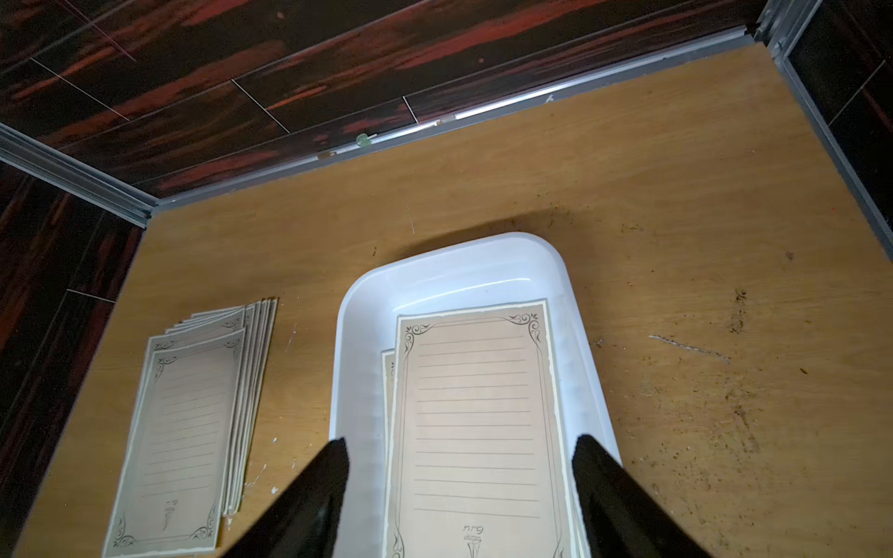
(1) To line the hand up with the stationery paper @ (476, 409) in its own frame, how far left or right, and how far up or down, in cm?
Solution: Right by 2.4 centimetres, down by 17.9 centimetres
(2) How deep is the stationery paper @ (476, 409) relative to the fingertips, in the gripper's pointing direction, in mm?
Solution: 176 millimetres
